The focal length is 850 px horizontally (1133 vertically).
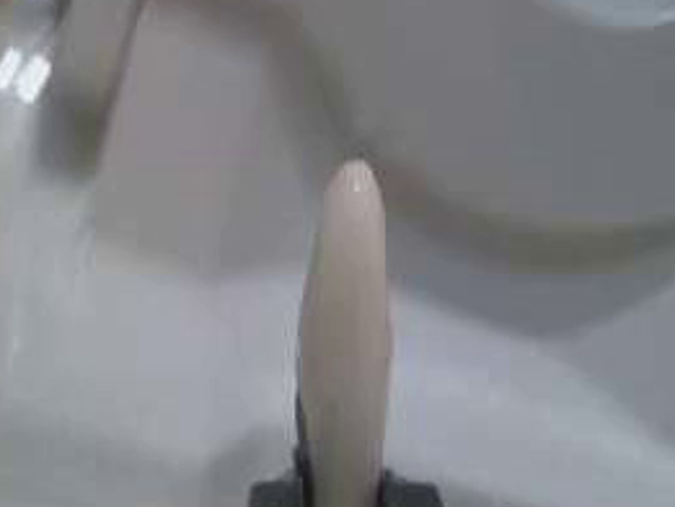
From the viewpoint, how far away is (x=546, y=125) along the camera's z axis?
1.205ft

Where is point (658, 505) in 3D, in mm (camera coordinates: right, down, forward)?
(144, 85, 384)

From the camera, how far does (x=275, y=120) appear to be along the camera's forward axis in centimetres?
34.5

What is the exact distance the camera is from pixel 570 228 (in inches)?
15.29

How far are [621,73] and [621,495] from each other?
14.0cm

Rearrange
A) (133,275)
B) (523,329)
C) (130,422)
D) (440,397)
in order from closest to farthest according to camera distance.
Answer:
(130,422)
(133,275)
(440,397)
(523,329)

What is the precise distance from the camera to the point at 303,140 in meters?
0.351

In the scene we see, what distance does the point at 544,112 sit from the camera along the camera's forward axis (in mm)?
365

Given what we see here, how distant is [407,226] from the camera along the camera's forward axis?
1.231ft

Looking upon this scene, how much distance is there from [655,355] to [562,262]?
6.2 centimetres

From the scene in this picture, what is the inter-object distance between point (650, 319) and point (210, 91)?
22.7 centimetres

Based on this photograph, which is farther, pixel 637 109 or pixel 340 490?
pixel 637 109

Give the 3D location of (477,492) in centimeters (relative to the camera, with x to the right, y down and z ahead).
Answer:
(5.6, 7.2, 34.3)

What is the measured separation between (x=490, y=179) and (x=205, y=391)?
0.475 feet

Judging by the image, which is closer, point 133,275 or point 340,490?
point 340,490

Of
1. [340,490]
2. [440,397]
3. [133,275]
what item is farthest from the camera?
[440,397]

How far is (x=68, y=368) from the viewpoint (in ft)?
0.945

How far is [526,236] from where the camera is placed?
386 mm

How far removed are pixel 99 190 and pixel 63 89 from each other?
33mm

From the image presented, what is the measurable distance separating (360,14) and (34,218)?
0.140 meters

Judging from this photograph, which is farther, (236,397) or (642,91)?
(642,91)

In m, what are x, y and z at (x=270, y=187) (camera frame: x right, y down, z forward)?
(-0.028, -0.021, 0.349)

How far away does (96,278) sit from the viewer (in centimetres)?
31.3
